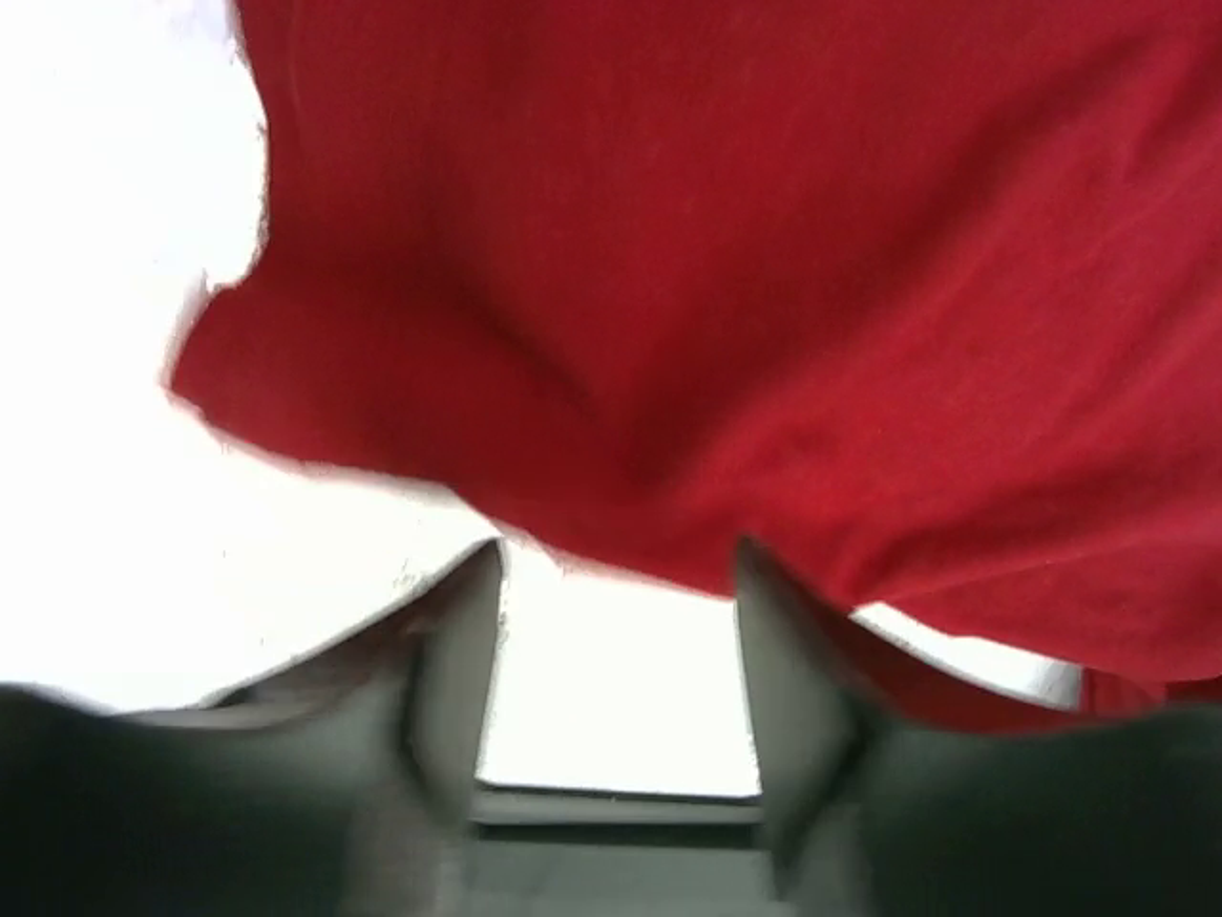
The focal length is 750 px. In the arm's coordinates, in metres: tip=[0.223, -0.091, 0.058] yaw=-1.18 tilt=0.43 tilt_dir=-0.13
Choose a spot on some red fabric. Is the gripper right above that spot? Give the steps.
Red fabric: at (842, 281)
Spot straight below the gripper: (576, 454)
Error right in the image: about 0.066 m
Error up in the image: about 0.039 m
Image right, in the arm's axes = (cos(yaw), sin(yaw)) = (cos(-1.18), sin(-1.18)) = (0.381, -0.925)
Image up, in the arm's axes = (-sin(yaw), cos(yaw)) = (0.925, 0.381)
Move = error right * image right + error up * image up = 0.066 * (0.381, -0.925) + 0.039 * (0.925, 0.381) = (0.061, -0.046) m
Target = tip + move = (0.223, -0.091) + (0.061, -0.046) = (0.284, -0.137) m
Length of the move = sqrt(0.061^2 + (-0.046)^2) = 0.076 m
Lined up (within 0.02 m)? 0.076 >= 0.02, so no
